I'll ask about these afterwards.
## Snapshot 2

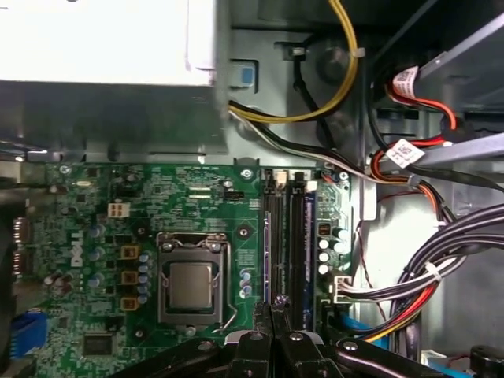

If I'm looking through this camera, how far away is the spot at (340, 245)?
8.9 inches
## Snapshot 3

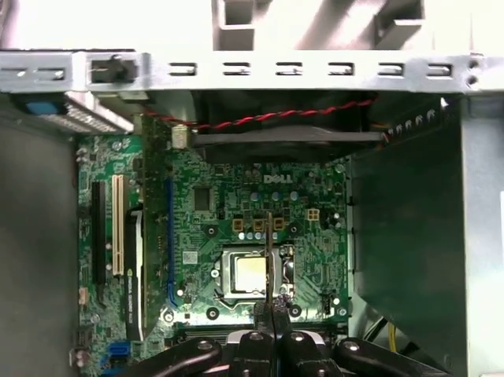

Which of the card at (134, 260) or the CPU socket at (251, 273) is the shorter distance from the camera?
the card
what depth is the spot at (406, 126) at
7.7 inches
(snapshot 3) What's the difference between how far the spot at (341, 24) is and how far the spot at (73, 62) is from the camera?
6.9 inches
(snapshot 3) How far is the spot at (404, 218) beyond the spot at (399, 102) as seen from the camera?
1.6 inches
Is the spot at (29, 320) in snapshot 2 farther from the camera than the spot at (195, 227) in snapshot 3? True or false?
false
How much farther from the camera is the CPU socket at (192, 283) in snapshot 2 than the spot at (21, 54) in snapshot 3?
3.8 inches
